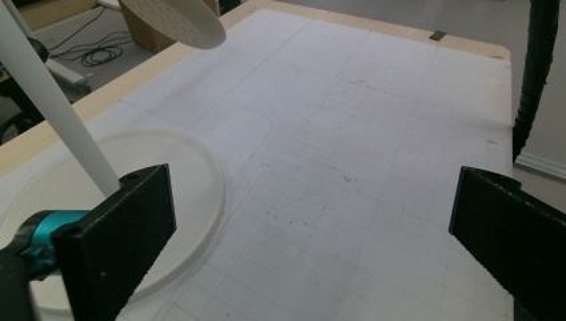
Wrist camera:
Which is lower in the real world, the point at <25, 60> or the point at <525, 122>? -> The point at <525, 122> is lower.
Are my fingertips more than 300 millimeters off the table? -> No
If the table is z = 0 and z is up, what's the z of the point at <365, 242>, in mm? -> It's 0 millimeters up.
